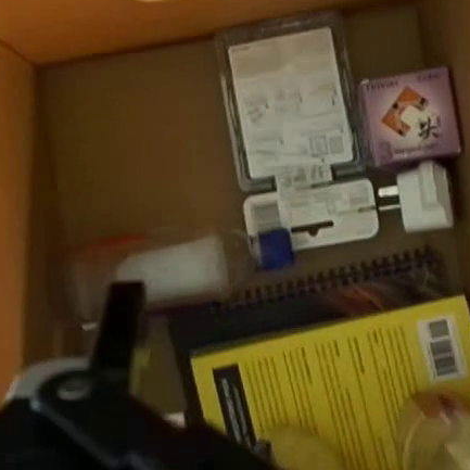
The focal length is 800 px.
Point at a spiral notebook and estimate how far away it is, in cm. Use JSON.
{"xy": [390, 282], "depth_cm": 61.8}
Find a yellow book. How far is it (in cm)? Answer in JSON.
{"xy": [322, 380], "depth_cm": 59.0}
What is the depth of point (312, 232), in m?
0.609
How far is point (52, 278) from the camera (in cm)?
59.0
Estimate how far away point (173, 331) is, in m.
0.629
